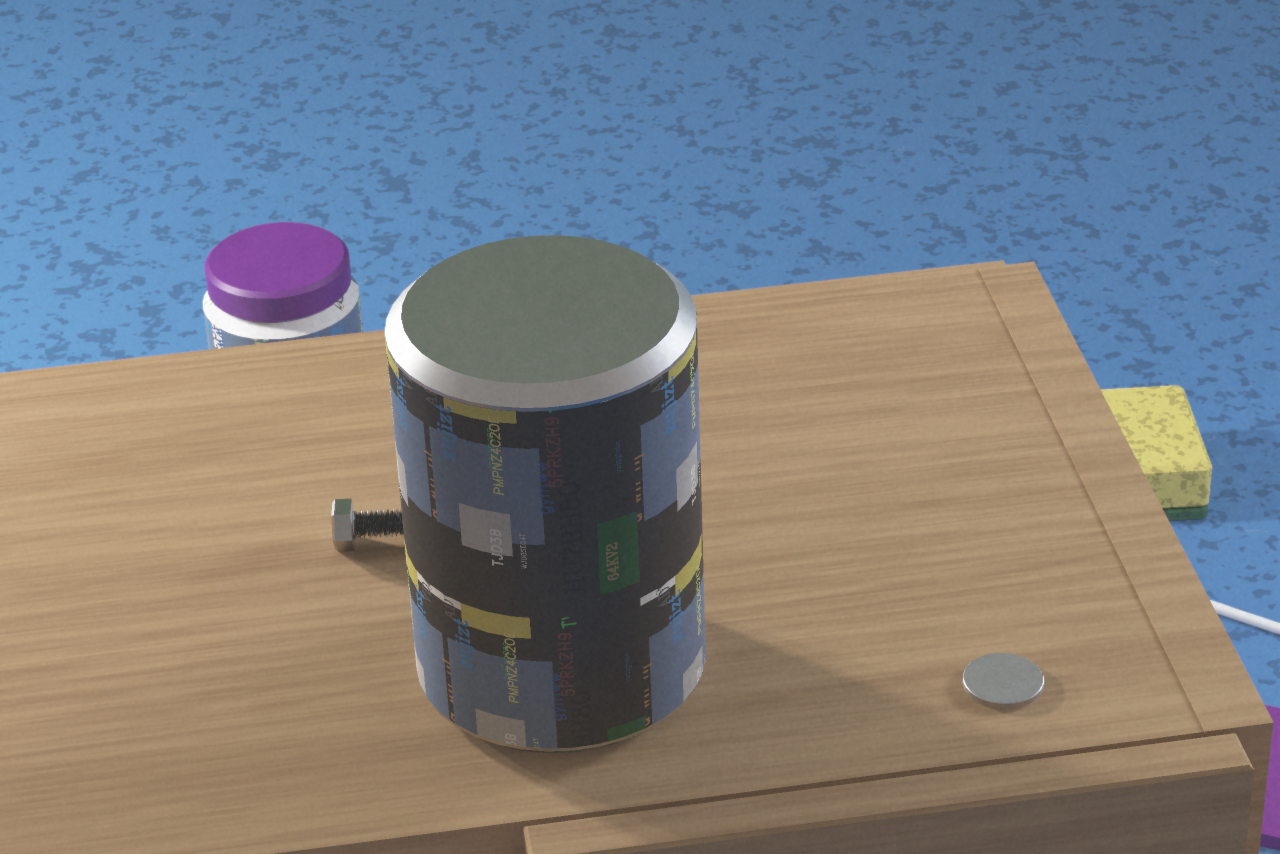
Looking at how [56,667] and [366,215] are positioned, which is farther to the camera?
[366,215]

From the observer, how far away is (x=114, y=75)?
1640 millimetres

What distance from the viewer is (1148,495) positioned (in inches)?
32.69

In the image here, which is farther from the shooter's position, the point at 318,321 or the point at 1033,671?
the point at 318,321

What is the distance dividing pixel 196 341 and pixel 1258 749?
0.763m

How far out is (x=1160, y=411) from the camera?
1291mm

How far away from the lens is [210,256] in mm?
1258

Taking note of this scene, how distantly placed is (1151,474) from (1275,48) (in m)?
0.446

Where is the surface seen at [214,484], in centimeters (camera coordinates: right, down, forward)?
(-12.0, 1.6, 85.0)

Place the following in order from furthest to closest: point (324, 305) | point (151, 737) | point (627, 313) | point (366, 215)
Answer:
point (366, 215), point (324, 305), point (151, 737), point (627, 313)

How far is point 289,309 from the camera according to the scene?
48.70 inches

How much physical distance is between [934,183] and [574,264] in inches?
31.72

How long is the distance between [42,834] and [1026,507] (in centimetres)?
27.9

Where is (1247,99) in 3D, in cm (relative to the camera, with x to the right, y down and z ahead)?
(31.7, -17.1, 157.6)

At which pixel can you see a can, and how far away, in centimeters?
[550, 490], 69.9 centimeters

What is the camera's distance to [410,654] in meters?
0.784

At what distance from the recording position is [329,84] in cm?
162.3

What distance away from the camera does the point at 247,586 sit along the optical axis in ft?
2.658
